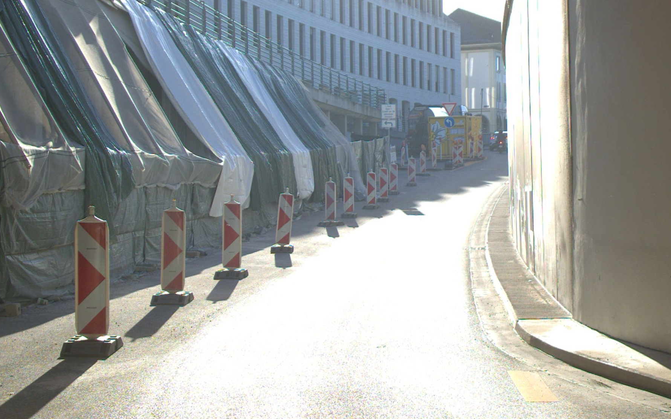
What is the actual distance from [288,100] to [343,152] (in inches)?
151

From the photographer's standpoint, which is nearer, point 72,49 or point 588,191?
point 588,191

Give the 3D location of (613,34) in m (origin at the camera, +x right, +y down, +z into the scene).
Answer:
(2.57, -1.60, 11.91)

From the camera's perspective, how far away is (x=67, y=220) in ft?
54.6

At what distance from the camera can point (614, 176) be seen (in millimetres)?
11994

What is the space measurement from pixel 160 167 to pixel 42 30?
360cm

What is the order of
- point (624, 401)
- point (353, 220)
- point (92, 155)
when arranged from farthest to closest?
1. point (353, 220)
2. point (92, 155)
3. point (624, 401)

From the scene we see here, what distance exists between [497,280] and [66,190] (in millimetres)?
7117

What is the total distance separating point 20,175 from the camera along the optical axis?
49.2ft

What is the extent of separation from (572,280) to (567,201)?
3.20 ft

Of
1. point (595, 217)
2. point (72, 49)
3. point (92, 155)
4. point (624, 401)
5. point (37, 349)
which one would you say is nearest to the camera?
point (624, 401)

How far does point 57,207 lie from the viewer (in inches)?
642

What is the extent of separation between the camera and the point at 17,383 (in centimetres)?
988

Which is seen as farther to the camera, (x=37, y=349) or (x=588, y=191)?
(x=588, y=191)

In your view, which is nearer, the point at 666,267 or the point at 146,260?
the point at 666,267

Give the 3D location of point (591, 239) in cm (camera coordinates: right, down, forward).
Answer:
(258, 30, 1299)

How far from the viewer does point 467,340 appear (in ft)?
42.4

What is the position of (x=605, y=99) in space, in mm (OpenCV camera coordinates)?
(2565, -1038, 12245)

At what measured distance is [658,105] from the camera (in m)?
10.9

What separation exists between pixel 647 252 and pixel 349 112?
5080 centimetres

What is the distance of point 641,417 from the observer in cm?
869

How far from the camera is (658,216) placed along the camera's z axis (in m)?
10.9

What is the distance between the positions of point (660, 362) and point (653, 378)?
711 millimetres
